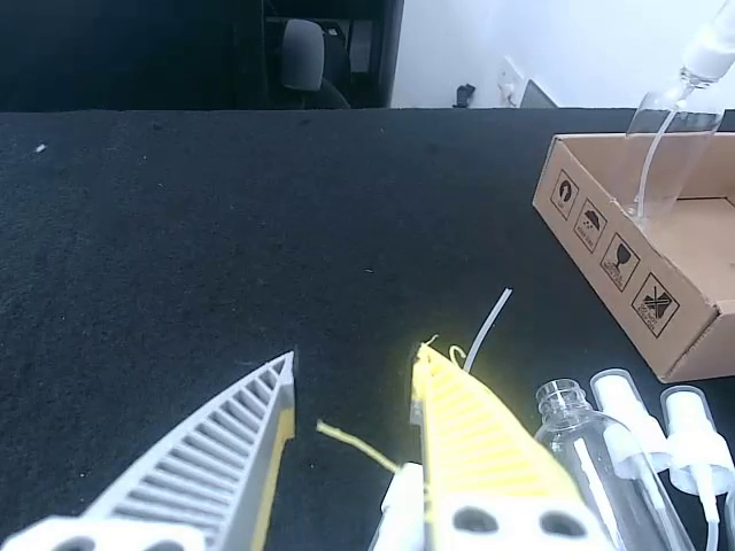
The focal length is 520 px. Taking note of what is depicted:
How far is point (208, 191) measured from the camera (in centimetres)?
38.1

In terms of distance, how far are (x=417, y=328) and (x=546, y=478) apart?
8.07 inches

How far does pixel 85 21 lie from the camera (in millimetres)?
630

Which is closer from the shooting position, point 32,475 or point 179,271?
point 32,475

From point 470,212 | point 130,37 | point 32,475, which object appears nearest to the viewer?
point 32,475

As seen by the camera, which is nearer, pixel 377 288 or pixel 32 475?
pixel 32 475

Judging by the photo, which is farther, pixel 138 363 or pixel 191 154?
pixel 191 154

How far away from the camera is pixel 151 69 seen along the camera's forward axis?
2.239 feet

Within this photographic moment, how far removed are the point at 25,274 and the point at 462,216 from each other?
280 millimetres

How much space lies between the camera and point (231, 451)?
0.10 metres

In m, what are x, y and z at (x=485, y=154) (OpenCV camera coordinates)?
(0.109, -0.096, 0.439)

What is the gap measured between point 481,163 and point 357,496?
0.970 feet

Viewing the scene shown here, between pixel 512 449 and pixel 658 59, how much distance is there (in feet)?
3.88

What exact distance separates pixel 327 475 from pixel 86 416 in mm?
115

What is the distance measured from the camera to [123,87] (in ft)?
2.25

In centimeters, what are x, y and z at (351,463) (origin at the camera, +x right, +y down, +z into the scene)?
(-0.2, 8.5, 22.8)

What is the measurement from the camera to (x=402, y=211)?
373 millimetres

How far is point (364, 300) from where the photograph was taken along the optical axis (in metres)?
0.30

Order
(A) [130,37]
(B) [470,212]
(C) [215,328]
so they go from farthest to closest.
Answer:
(A) [130,37], (B) [470,212], (C) [215,328]

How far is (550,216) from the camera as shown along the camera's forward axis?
1.198 feet

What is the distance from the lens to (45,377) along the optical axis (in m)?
0.26

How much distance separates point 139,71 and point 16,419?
1.848ft

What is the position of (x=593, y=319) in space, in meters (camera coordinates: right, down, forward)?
(0.137, 0.029, 0.302)
